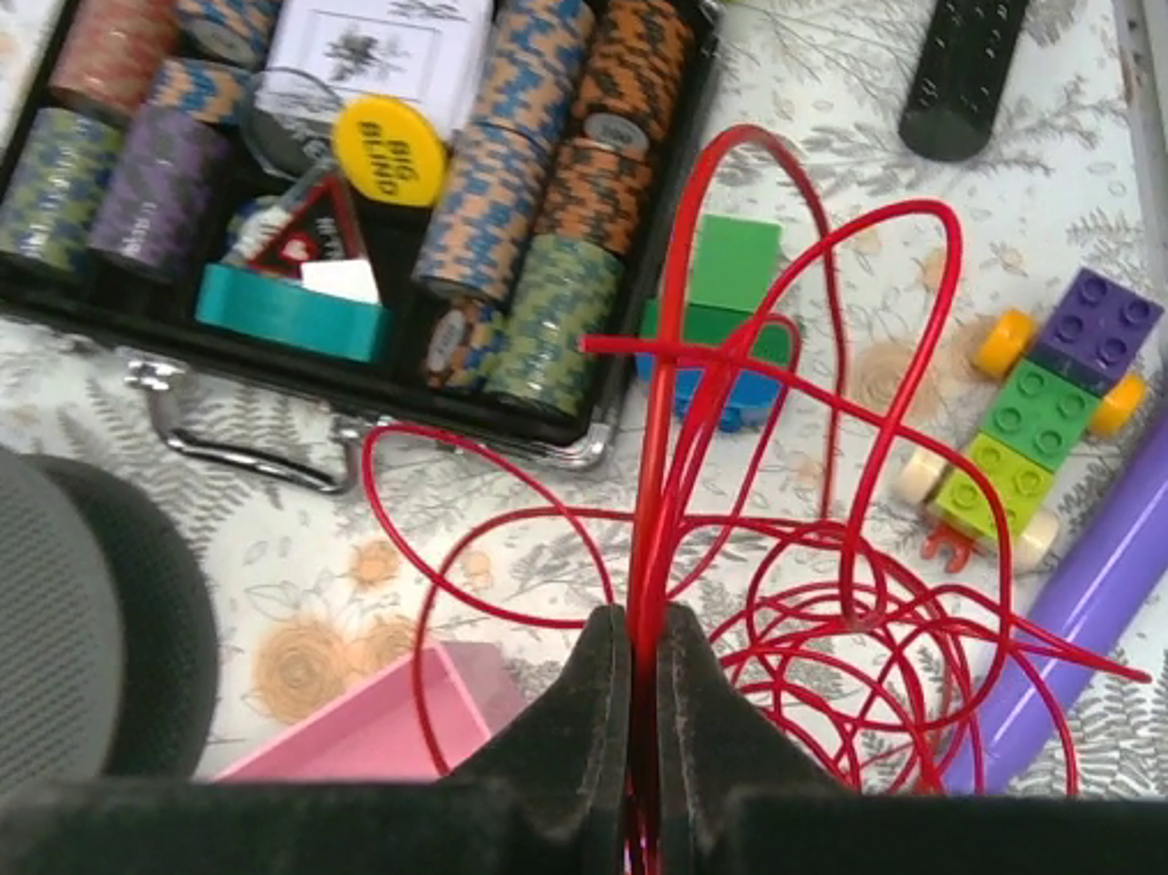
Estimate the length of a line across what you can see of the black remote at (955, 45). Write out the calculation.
True span ≈ 3.5 cm
Opposite edges: (927, 37), (1009, 60)
Span in pixels = √((1009 − 927)² + (60 − 37)²) = 85 px
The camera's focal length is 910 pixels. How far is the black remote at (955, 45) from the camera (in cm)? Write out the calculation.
Depth = focal length × true span ÷ span in pixels = 910 × 3.5 ÷ 85 = 37.5 cm
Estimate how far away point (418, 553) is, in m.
0.390
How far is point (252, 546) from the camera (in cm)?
39.7
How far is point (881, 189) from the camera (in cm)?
39.5
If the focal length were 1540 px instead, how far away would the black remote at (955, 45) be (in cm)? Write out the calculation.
Depth = focal length × true span ÷ span in pixels = 1540 × 3.5 ÷ 85 = 63.4 cm
